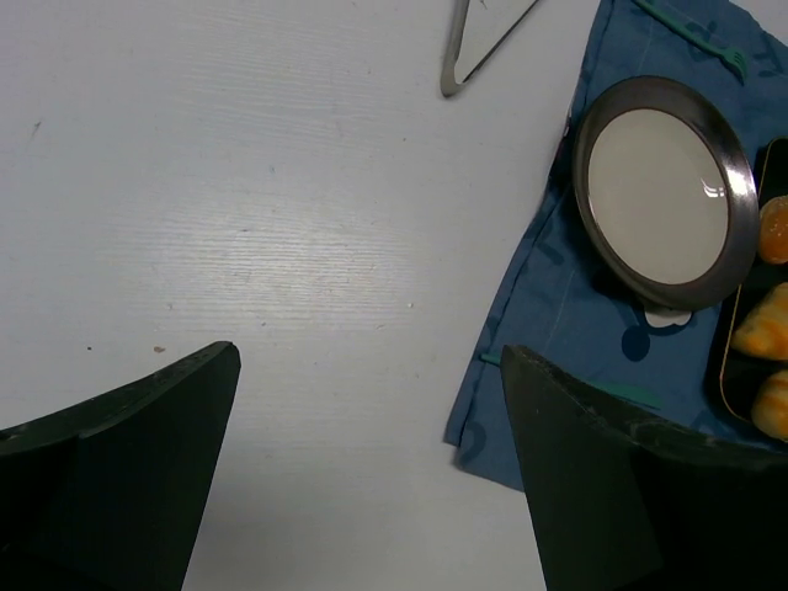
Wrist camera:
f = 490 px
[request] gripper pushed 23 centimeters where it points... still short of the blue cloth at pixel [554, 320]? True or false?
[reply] False.
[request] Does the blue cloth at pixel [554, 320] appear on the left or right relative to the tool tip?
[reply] Right.
